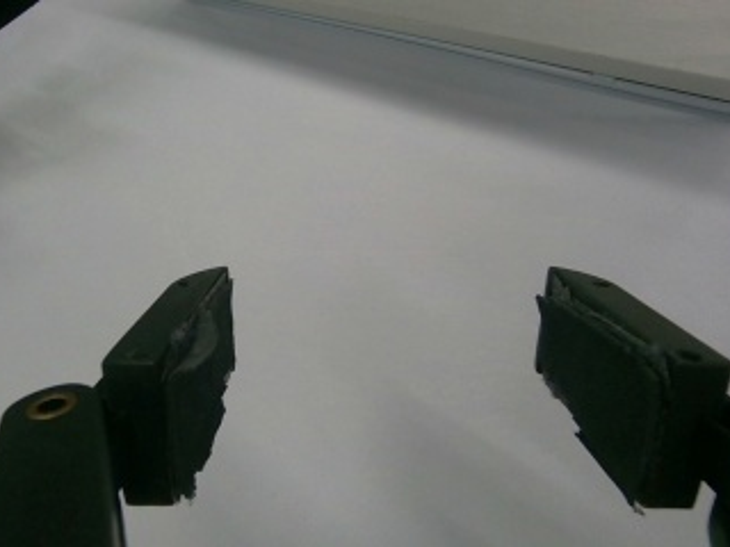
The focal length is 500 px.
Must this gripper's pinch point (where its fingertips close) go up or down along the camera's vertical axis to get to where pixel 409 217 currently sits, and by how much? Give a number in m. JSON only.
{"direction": "up", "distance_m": 0.031}

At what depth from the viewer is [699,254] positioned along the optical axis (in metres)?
0.177

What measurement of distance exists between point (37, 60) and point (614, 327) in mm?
486

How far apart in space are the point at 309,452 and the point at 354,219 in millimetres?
102

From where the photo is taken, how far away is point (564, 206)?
0.659ft

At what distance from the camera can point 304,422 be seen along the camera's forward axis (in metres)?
0.179

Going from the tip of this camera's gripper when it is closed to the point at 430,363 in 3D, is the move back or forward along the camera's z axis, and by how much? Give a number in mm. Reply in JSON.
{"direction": "forward", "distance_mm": 67}

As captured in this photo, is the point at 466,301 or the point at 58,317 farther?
the point at 58,317

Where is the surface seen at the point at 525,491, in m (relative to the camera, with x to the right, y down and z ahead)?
(0.048, 0.066, 0.151)

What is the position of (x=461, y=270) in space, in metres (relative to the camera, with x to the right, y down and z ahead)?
(0.038, -0.001, 0.197)

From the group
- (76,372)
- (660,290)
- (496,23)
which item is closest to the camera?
(660,290)

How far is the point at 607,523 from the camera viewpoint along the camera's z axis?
0.142 metres

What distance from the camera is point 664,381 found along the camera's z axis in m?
0.069

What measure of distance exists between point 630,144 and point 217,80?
0.242 meters

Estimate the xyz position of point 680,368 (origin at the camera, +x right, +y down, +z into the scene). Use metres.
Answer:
(0.042, 0.013, 0.068)

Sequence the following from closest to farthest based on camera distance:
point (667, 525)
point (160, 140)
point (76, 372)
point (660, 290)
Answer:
point (667, 525)
point (660, 290)
point (76, 372)
point (160, 140)

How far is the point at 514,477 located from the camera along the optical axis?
0.154 m

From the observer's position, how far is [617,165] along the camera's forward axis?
8.07 inches

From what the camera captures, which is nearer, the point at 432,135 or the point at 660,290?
the point at 660,290

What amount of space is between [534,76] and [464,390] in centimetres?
16.1

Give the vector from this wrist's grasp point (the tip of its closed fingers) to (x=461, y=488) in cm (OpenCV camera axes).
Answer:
(2.6, 6.1, 4.3)

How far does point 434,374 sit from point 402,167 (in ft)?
0.338

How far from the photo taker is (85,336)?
0.227 m

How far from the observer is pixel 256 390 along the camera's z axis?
0.625ft

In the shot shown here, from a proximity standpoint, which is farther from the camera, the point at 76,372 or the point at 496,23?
the point at 496,23

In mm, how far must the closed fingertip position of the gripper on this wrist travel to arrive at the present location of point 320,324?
91

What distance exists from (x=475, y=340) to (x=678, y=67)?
0.140m
